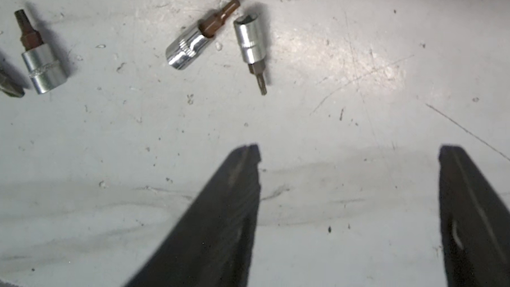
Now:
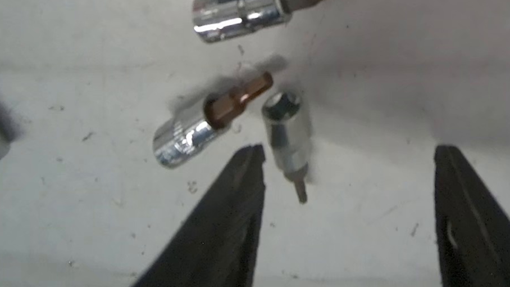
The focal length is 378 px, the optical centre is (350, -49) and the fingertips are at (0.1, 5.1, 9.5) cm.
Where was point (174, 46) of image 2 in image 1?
out of view
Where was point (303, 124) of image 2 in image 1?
[259, 30]
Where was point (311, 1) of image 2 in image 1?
out of view
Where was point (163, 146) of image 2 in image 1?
[171, 58]
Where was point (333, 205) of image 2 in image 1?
[286, 101]
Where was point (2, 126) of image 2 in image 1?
[62, 64]
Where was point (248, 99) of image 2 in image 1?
[225, 17]
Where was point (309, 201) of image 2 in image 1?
[268, 97]
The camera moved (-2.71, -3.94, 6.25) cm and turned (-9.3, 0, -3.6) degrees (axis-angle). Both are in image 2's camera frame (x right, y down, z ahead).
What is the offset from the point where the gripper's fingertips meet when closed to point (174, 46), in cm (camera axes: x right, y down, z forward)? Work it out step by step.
In image 1: out of view, so can't triangulate
Depth ~ 10.2 cm
Right of the camera ~ -4.7 cm
Down from the camera ~ 2.4 cm
Offset = (right, down, depth) - fingertips = (-4.7, 2.4, 10.2) - (0.1, 5.1, 9.5) = (-4.8, -2.7, 0.7) cm
Between the fingers? no
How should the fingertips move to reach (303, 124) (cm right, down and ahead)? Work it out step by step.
In image 1: (259, 30)
Lens distortion: small
With the camera's turn undone = (259, 30) rotated by (9.3, 0, 3.6) degrees = (258, -38)
Parallax in y = -38 - 124 = -162 px
Pixels from centre = -38 - (-49) = 11 px
Depth = (focal length * move down - pixels from centre * move ahead) / parallax = (378 * (-3.94) - 11 * 6.25) / (-162) = (-1489.32 - 68.75) / (-162) = -1558.07 / (-162) = 9.6 cm
Right of the camera ~ -1.2 cm
Down from the camera ~ 4.1 cm
Offset = (right, down, depth) - fingertips = (-1.2, 4.1, 9.6) - (0.1, 5.1, 9.5) = (-1.3, -1.0, 0.1) cm
Between the fingers? maybe
